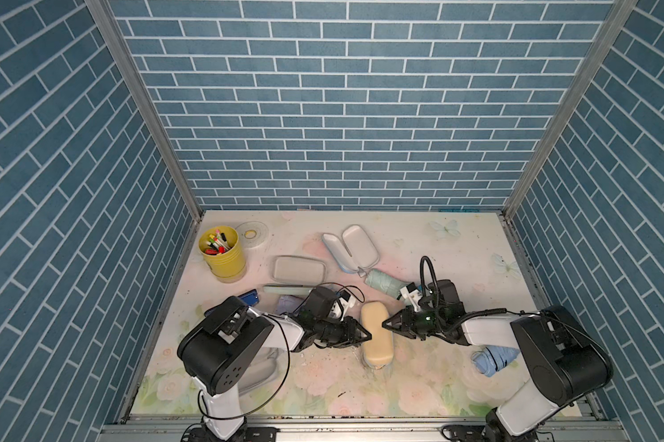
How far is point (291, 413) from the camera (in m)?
0.81
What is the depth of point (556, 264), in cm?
101.2
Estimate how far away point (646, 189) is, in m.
0.71
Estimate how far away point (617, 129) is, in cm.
79.5
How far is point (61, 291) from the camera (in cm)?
65.5
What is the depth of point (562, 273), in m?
0.98
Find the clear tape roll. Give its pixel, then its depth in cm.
(251, 234), 116.5 cm
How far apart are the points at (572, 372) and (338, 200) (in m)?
0.90
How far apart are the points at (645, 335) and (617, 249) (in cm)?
19.9
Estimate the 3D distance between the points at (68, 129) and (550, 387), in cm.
100.2
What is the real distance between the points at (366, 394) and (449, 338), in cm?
26.3
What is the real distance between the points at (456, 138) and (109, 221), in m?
1.00
